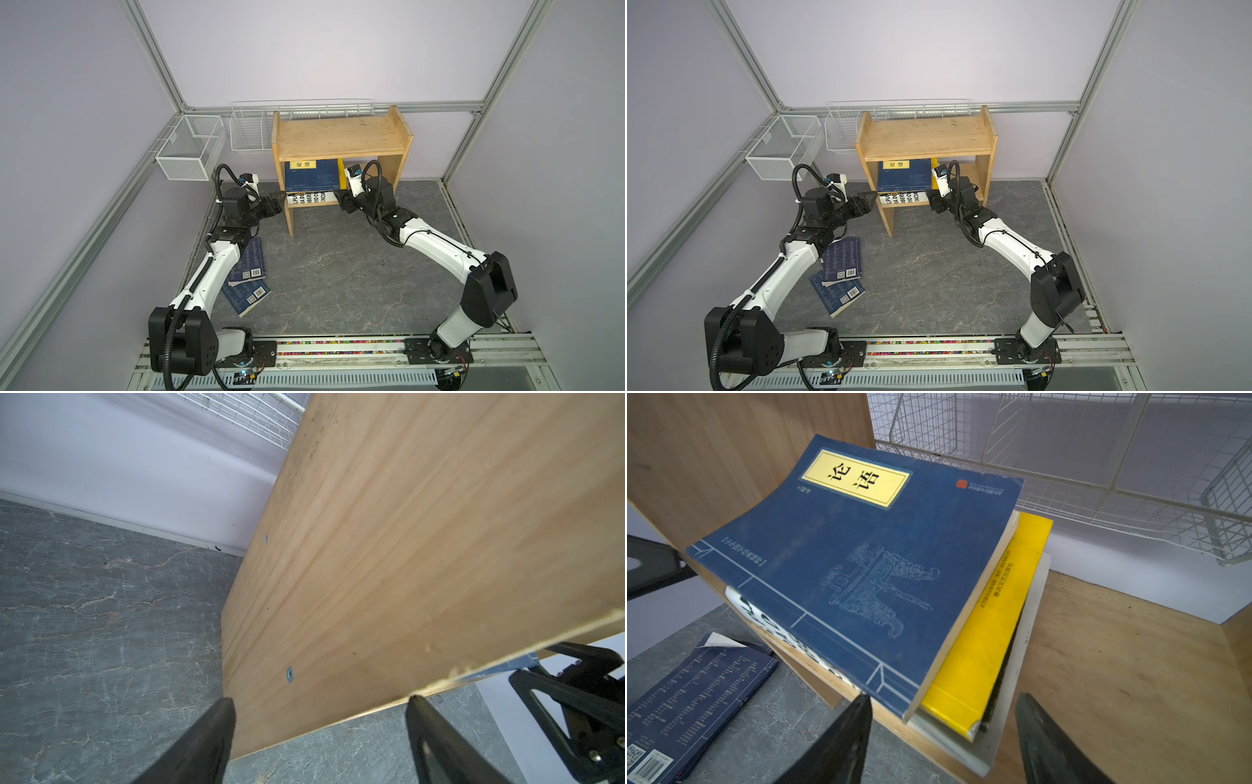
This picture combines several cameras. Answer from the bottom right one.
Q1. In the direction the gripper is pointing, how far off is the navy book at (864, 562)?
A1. 6.3 cm more.

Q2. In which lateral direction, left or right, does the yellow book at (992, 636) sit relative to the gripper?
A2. Right, I think.

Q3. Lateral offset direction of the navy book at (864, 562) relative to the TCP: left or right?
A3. From what I can see, left.

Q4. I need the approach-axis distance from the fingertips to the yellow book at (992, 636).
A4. Roughly 2.6 cm.

